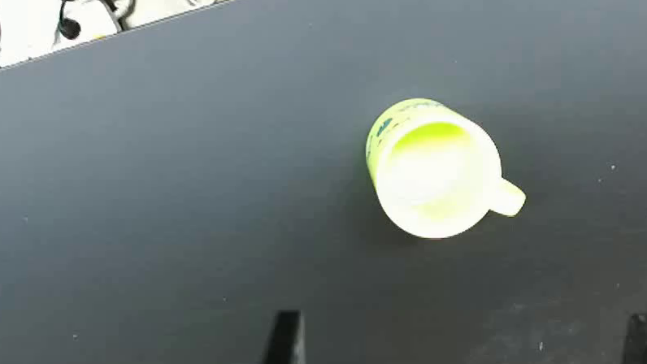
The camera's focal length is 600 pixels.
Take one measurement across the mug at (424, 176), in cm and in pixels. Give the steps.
Physical span: about 8.6 cm
Opposite edges: (380, 203), (490, 138)
Span in pixels = sqrt((490 - 380)^2 + (203 - 138)^2) = 128 px
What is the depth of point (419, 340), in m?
0.568
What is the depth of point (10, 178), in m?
0.479
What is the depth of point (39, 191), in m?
0.485
